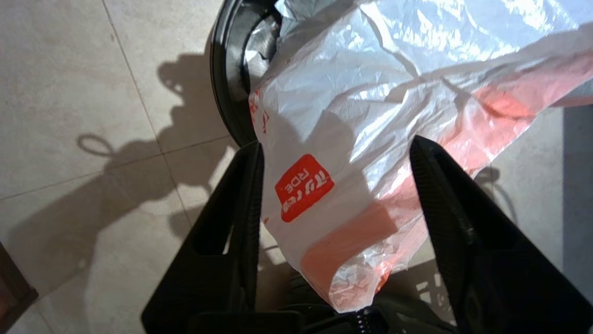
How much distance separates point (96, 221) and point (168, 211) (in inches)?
4.79

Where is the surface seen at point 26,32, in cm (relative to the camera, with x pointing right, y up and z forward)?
(-39.7, 19.7, 51.2)

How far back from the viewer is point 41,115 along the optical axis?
54.5 centimetres

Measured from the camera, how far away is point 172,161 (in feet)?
1.957

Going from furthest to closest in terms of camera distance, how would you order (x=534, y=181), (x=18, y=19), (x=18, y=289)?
(x=534, y=181), (x=18, y=289), (x=18, y=19)

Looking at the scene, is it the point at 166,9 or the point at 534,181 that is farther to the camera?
the point at 534,181

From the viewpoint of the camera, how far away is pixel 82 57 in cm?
53.2

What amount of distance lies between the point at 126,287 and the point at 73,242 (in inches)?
4.93

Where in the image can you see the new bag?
[390, 93]

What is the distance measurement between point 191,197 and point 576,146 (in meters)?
0.785

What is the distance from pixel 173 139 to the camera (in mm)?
587

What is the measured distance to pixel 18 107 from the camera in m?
0.537

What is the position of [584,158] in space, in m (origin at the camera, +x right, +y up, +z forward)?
(0.611, 0.018, 0.703)

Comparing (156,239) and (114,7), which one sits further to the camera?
(156,239)

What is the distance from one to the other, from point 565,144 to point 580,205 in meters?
0.154

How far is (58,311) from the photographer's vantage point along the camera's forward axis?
63.7 cm

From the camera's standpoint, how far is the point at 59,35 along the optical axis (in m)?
0.519

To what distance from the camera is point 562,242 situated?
0.750 m
